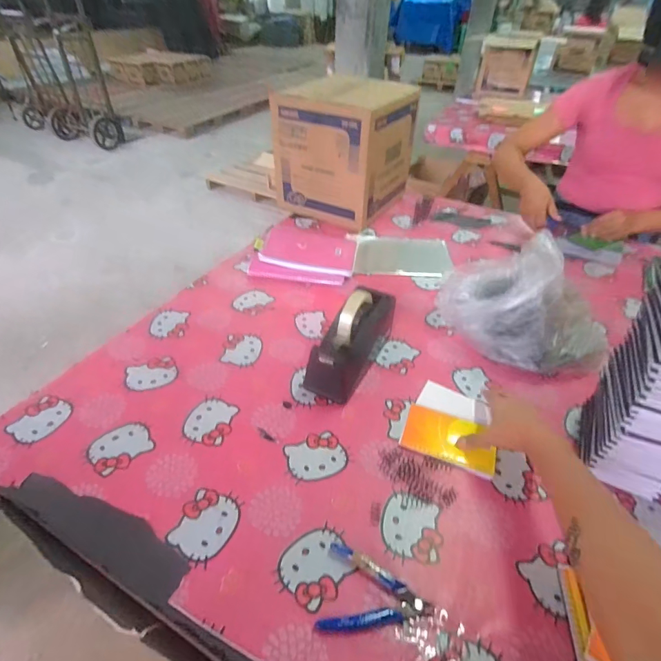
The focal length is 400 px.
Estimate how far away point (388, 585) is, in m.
0.42
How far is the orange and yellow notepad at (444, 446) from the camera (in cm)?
59.9
